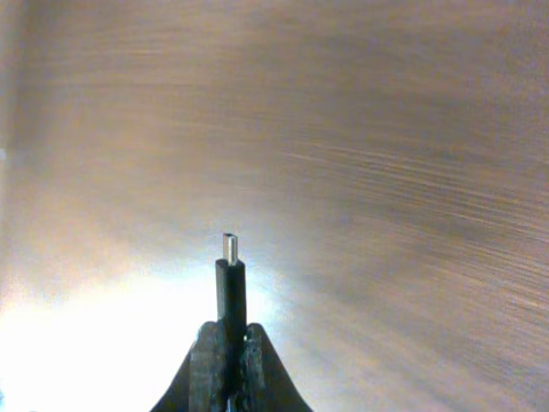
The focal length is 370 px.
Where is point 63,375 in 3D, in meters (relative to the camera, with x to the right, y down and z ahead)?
(-0.250, 0.202, 0.417)

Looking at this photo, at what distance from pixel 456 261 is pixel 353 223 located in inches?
1.79

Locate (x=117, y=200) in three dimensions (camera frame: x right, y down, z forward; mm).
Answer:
(-148, -5, 337)

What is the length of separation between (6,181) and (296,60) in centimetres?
67.4

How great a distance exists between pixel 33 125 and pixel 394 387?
23.48 inches

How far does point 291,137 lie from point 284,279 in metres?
0.077

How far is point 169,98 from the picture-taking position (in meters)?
0.284

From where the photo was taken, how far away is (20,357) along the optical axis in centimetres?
54.3

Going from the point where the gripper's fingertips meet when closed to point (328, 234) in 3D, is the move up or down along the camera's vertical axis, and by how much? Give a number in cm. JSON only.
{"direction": "up", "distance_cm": 2.1}

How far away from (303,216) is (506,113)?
96 millimetres

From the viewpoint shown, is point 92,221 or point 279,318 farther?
point 92,221

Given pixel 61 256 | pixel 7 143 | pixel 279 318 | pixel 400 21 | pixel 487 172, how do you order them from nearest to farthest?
pixel 487 172, pixel 400 21, pixel 279 318, pixel 61 256, pixel 7 143

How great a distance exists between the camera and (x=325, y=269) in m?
0.185

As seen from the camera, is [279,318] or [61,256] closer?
[279,318]

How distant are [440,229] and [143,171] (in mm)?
237

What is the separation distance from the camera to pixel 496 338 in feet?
0.453

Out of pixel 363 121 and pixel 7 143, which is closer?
pixel 363 121

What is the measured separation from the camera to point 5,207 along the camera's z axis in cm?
64.0

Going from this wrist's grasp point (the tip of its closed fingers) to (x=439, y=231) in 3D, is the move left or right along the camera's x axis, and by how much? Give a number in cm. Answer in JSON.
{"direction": "right", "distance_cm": 7.4}

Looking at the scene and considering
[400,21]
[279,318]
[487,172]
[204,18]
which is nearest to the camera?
[487,172]

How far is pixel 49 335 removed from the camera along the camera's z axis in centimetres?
45.2

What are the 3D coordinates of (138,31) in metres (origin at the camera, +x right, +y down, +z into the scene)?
(-0.122, -0.156, 0.321)

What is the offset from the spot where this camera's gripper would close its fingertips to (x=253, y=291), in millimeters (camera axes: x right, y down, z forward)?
(-4, 15, 122)

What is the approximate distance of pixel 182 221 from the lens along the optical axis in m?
0.266

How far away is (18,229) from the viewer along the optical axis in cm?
56.8

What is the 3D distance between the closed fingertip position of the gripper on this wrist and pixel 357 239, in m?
0.095

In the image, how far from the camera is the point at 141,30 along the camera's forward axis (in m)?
0.318
